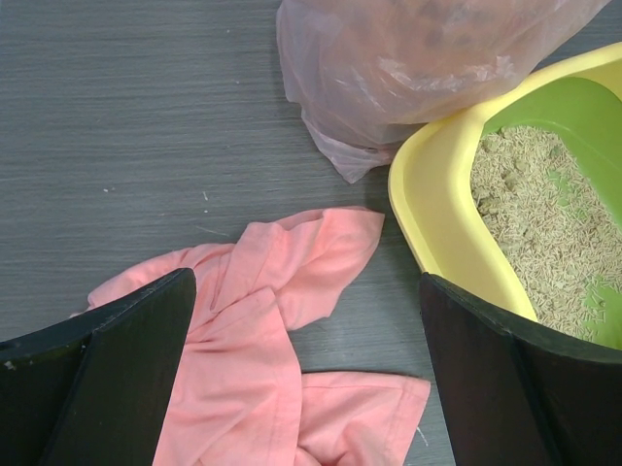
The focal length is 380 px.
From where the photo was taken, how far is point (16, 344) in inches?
2.91

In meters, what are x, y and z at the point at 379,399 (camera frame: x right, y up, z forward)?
(0.066, -0.162, 0.372)

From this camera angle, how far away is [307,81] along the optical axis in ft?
1.10

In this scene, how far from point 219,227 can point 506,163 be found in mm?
326

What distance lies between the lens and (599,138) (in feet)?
1.37

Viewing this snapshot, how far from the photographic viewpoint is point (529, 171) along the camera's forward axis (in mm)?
427

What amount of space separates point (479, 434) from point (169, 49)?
50.2cm

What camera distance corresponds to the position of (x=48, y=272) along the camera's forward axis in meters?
0.39

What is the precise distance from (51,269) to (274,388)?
26.3 cm

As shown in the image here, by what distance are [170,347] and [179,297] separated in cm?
1.7

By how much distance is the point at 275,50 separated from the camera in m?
0.46

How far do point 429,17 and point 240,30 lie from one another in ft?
1.00

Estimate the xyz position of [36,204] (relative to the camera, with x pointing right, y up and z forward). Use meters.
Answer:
(-0.297, 0.033, 0.407)

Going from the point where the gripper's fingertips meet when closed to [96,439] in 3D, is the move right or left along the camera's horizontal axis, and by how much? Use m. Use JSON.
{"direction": "left", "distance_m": 0.044}

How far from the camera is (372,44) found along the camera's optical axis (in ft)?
0.90

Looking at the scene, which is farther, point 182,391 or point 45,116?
point 45,116

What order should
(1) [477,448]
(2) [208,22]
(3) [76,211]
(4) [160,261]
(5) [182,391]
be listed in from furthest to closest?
(2) [208,22] > (3) [76,211] > (4) [160,261] > (5) [182,391] > (1) [477,448]

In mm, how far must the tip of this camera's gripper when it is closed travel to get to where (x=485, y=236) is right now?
185

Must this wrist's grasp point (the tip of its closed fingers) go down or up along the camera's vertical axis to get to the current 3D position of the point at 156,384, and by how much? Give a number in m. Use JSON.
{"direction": "down", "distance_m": 0.028}

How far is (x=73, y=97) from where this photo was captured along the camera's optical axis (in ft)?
1.43

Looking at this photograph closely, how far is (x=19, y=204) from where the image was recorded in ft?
1.33

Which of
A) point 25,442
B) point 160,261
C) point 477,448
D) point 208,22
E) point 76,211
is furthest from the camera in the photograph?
point 208,22

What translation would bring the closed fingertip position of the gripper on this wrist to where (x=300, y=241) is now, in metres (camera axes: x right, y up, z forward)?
(-0.008, 0.011, 0.220)

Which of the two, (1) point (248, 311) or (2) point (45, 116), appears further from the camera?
(2) point (45, 116)

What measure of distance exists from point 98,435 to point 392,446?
1.150 feet

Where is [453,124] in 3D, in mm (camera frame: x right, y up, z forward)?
(114, 89, 305)
